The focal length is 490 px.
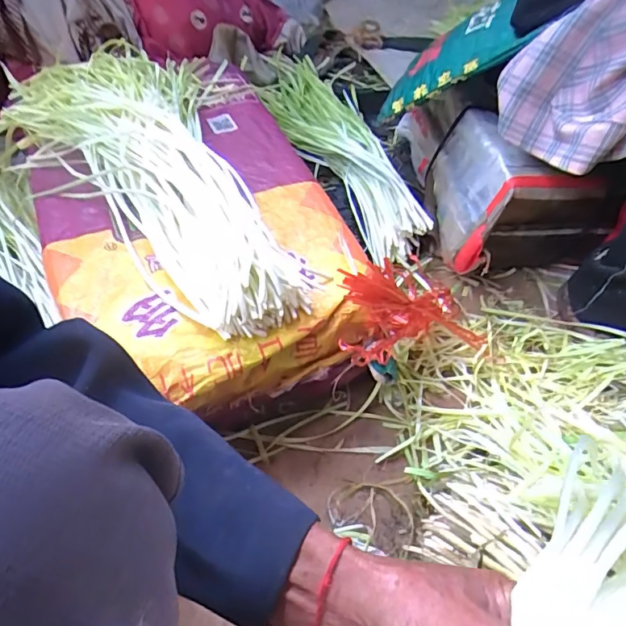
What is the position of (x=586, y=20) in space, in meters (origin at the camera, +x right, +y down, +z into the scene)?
(0.340, -0.363, 0.604)

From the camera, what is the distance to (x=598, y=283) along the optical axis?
2.267ft

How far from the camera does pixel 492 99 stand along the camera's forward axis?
815mm

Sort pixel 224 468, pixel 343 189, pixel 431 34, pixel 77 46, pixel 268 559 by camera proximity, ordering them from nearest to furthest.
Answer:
pixel 268 559, pixel 224 468, pixel 343 189, pixel 77 46, pixel 431 34

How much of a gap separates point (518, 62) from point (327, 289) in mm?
413

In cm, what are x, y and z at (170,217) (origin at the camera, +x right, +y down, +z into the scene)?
(-17.9, -12.0, 61.2)

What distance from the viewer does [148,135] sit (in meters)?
0.625

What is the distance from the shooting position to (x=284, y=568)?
23.6cm

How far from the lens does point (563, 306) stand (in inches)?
30.33

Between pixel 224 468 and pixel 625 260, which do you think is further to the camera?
pixel 625 260

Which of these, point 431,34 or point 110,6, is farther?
point 431,34

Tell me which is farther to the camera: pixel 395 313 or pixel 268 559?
pixel 395 313

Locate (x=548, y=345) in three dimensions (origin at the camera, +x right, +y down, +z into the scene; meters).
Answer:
(0.359, 0.050, 0.742)

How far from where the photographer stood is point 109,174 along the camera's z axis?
663 millimetres

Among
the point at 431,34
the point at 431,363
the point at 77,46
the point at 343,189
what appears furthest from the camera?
the point at 431,34

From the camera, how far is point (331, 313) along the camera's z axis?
58.0cm

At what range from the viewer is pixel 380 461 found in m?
0.616

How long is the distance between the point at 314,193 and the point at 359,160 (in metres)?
0.268

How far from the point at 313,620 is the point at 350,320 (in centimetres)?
39.0

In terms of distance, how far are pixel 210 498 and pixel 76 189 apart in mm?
567

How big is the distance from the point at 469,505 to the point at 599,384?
0.300 meters

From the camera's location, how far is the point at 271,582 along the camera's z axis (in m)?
0.235

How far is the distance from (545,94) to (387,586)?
660mm
